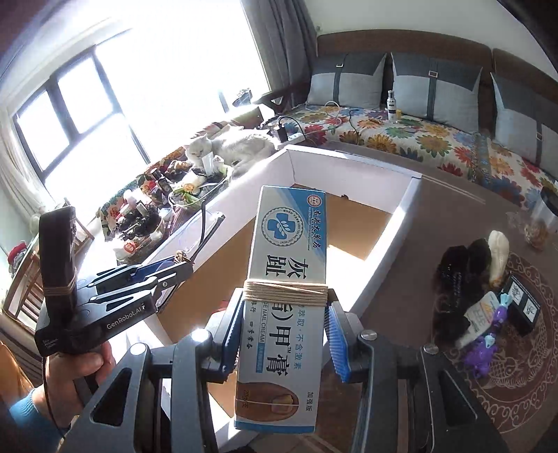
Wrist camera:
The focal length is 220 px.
**Find the blue-and-white nail cream box. Give the pixel, then the depth in mm.**
(x=288, y=251), 118 mm

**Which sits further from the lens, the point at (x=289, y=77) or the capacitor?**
I can't see the capacitor here.

**How much farther into the scene does the point at (x=135, y=141) lie than the point at (x=403, y=160)?**
1652 mm

**Guess how far the point at (x=389, y=278) is from the lens.**
305 mm

